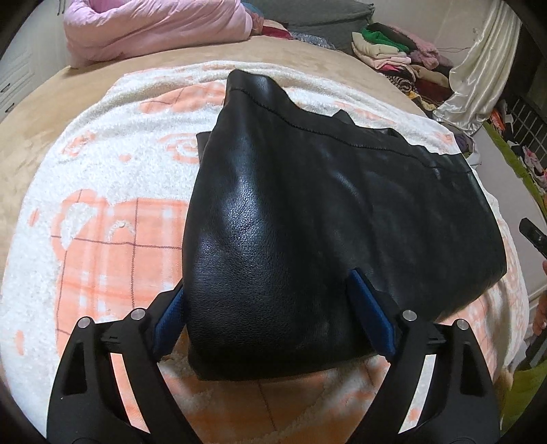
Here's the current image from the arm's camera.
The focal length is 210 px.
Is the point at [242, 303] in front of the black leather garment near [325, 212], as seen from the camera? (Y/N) Y
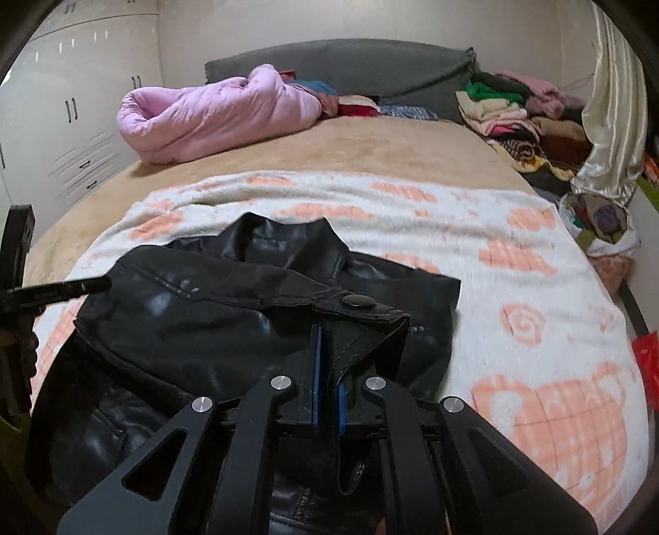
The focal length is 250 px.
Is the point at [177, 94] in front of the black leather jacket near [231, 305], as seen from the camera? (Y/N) N
